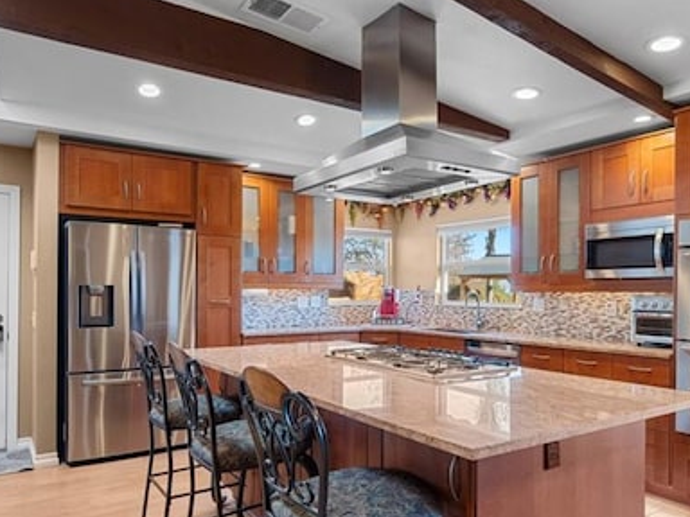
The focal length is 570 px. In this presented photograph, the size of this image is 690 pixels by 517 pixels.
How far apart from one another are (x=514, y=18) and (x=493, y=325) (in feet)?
11.0

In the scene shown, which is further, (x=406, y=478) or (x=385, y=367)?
(x=385, y=367)

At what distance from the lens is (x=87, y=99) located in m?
3.78

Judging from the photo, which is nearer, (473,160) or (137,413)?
(473,160)

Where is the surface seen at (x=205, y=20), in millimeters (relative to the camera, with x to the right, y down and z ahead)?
(-672, -1159, 2869)

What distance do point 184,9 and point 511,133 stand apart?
2366 mm

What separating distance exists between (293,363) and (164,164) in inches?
94.3

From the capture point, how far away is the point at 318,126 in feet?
14.3

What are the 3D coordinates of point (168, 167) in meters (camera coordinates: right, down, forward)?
(-1.37, -0.70, 4.55)

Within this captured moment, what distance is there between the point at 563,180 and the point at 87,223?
351 cm

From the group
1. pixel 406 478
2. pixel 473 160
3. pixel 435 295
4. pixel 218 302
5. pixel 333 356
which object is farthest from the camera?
pixel 435 295

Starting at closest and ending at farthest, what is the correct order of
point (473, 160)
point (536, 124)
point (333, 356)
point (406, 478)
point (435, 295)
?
point (406, 478) < point (473, 160) < point (333, 356) < point (536, 124) < point (435, 295)

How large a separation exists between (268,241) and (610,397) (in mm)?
3701

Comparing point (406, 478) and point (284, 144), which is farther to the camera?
point (284, 144)

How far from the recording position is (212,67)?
2898 mm

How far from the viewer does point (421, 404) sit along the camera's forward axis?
1.82 metres

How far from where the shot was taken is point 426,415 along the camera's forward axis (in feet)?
5.45

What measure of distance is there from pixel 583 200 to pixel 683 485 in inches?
78.2

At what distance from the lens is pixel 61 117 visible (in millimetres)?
3978

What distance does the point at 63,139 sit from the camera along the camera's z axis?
4.17 metres

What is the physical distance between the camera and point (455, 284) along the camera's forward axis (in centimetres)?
576

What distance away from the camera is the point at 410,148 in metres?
2.39

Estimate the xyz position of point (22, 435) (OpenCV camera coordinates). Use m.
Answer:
(-2.52, 1.40, 4.56)
